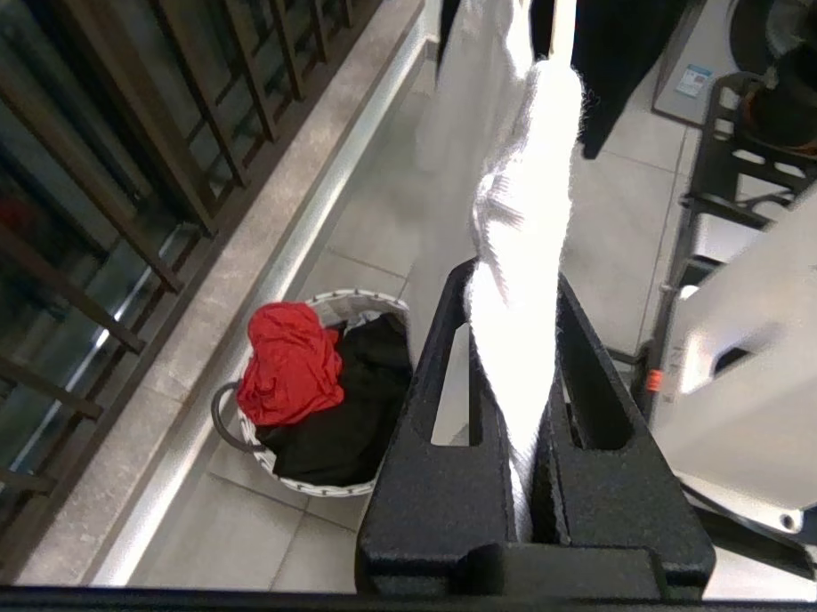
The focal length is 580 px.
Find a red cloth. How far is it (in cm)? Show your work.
Location: (287, 388)
Edge pixels: (290, 303), (290, 423)
Size in pixels = 423 − 303 = 120 px
Real size ≈ 20.4 cm
Depth = focal length × real size / size in pixels = 580 × 20.4 / 120 = 98.6 cm
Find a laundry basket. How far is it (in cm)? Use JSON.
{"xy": [339, 306], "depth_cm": 107.8}
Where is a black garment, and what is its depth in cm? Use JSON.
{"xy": [331, 448], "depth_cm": 94.8}
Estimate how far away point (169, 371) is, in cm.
104.4
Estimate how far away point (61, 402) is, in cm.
88.9
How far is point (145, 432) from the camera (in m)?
0.994
